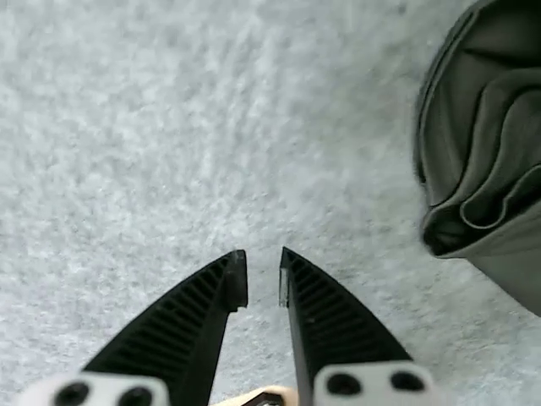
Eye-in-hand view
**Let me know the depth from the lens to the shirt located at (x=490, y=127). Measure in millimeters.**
That's 167 millimetres.

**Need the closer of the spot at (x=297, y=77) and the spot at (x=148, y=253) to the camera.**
Should be the spot at (x=297, y=77).

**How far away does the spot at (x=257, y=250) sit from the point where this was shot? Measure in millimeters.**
About 203 millimetres from the camera.

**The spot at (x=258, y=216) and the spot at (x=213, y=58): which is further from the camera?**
That's the spot at (x=258, y=216).

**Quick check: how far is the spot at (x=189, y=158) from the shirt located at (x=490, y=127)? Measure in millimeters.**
133 millimetres or so.

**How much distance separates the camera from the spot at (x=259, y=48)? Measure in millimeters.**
It's 151 millimetres away.

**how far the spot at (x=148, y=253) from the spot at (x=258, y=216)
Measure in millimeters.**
Roughly 62 millimetres.

